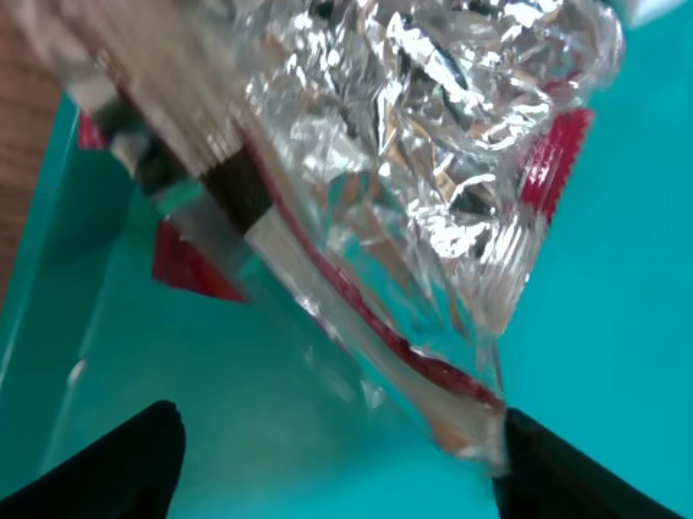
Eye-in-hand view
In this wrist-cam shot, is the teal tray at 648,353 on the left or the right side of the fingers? The answer is right.
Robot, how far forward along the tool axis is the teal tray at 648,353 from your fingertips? The teal tray at 648,353: 0.047 meters.
